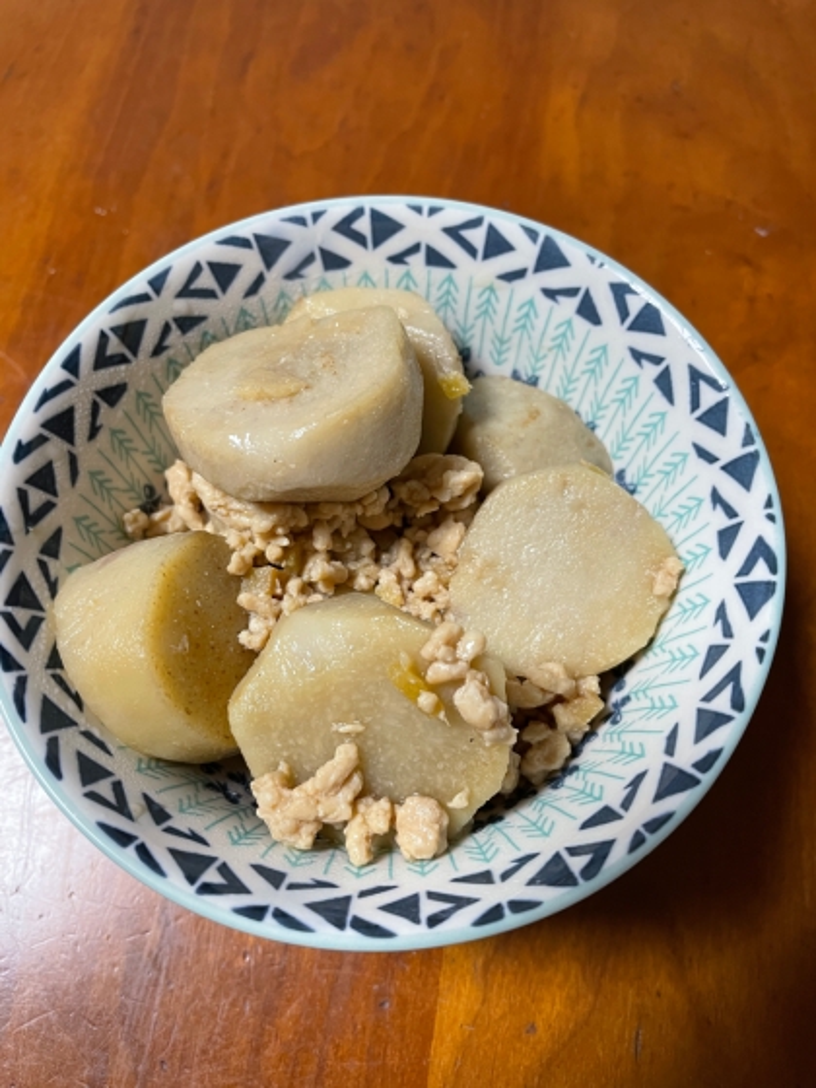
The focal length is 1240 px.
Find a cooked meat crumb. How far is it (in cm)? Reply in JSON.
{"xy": [309, 799], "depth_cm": 22.0}
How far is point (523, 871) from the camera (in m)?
0.212
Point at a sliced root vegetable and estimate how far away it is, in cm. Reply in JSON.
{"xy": [362, 708], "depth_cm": 22.1}
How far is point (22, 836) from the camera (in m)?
0.269
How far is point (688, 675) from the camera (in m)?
0.230
